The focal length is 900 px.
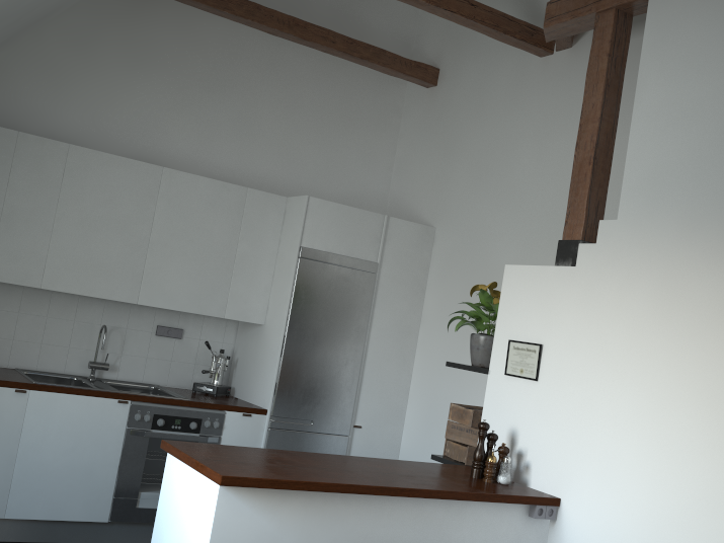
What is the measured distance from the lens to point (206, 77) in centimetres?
645

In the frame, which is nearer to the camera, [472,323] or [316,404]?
[472,323]

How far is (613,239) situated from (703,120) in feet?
2.20

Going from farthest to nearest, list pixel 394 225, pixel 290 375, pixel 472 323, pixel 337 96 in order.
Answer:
1. pixel 337 96
2. pixel 394 225
3. pixel 290 375
4. pixel 472 323

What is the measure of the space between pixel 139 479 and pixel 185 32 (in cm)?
308

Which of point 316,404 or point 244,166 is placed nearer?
point 316,404

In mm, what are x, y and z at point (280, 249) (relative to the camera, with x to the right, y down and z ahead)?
(-560, -151, 6223)

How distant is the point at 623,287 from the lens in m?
4.04

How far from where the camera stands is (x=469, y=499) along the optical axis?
3.87m

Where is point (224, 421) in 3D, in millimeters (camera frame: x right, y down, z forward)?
(-882, 963, 5793)

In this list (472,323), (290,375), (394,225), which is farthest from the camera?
(394,225)

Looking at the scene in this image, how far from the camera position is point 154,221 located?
5823 mm

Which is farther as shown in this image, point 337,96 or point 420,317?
point 337,96

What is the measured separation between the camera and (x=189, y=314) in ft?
21.1

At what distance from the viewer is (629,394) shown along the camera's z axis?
3897 millimetres

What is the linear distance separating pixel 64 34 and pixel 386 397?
3.29 meters

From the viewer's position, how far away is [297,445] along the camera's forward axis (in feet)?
19.8

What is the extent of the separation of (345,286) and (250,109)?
1.54 m

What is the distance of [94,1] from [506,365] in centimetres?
372

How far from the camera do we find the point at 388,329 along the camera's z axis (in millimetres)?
6390

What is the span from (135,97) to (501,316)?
308 cm

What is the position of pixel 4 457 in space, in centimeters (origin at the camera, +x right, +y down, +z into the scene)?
(-202, 105, 514)

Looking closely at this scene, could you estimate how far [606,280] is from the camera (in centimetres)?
413
